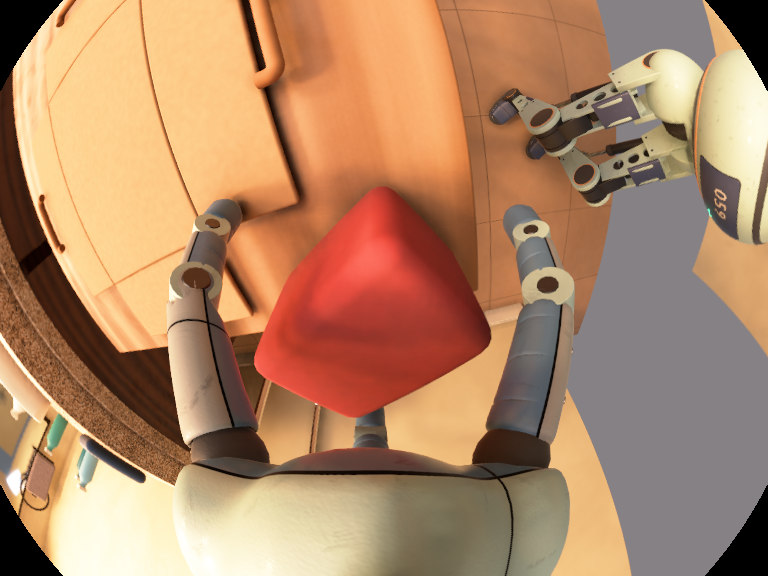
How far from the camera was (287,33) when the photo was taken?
70 millimetres

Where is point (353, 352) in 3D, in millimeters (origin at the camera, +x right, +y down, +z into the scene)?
(-10, 21, 81)

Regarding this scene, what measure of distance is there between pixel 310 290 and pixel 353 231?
0.024 m

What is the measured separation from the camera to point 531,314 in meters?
0.065

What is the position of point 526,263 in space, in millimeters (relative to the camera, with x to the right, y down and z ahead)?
(50, -9, 82)

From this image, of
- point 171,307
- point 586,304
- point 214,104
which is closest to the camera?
point 171,307

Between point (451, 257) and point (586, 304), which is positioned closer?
point (451, 257)

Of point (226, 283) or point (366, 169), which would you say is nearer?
point (366, 169)

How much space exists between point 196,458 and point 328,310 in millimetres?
52

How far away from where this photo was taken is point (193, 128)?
3.35 inches

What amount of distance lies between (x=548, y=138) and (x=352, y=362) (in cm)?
61.4

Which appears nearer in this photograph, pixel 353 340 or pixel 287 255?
pixel 353 340

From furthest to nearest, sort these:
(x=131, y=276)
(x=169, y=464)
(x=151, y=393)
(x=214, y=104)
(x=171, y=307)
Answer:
(x=151, y=393), (x=169, y=464), (x=131, y=276), (x=214, y=104), (x=171, y=307)

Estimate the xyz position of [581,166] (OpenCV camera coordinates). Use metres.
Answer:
(0.527, -0.324, 0.499)

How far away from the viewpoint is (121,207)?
100mm

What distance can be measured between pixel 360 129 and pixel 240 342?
152.4 centimetres

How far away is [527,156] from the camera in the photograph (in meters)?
0.801

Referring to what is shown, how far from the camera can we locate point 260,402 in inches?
24.95

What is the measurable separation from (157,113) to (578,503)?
1.133 meters

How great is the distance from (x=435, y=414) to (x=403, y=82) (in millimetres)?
1005

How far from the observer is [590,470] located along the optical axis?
52.0 cm

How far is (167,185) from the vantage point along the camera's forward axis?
0.326 ft

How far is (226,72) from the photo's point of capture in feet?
0.237
